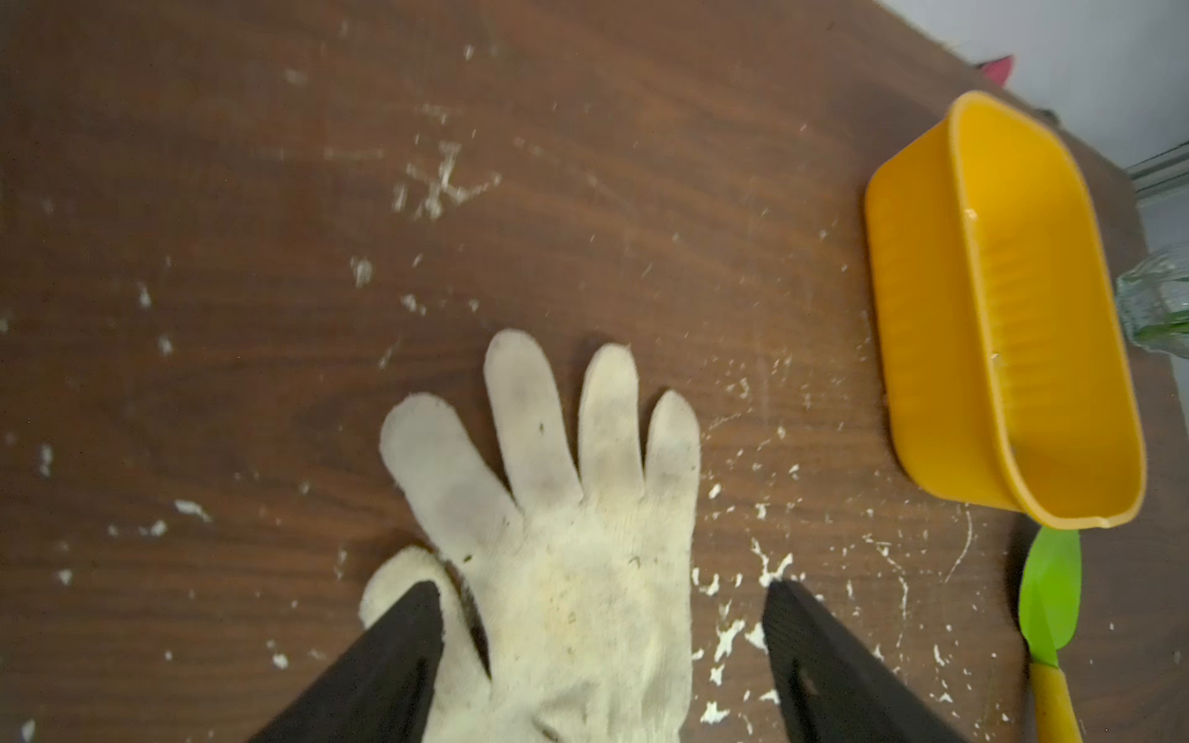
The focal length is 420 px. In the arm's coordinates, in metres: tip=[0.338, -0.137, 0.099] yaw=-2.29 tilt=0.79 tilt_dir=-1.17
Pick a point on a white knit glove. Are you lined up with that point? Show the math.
White knit glove: pixel (579, 514)
Going straight down, the gripper lands at: (519, 546)
Offset right in the picture ≈ 0.025 m
Offset up in the picture ≈ 0.010 m
Picture right, in the arm's axes = (cos(yaw), sin(yaw)) = (cos(-2.29), sin(-2.29)) = (-0.659, -0.752)
Picture up, in the arm's axes = (-sin(yaw), cos(yaw)) = (0.752, -0.659)
Move = offset right × picture right + offset up × picture up = 0.025 × (-0.659, -0.752) + 0.010 × (0.752, -0.659) = (-0.009, -0.025) m
Goal = tip + move = (0.338, -0.137) + (-0.009, -0.025) = (0.329, -0.162) m
Length of the move = √((-0.009)² + (-0.025)²) = 0.027 m
Lined up (within 0.02 m)? 0.027 ≥ 0.02, so no
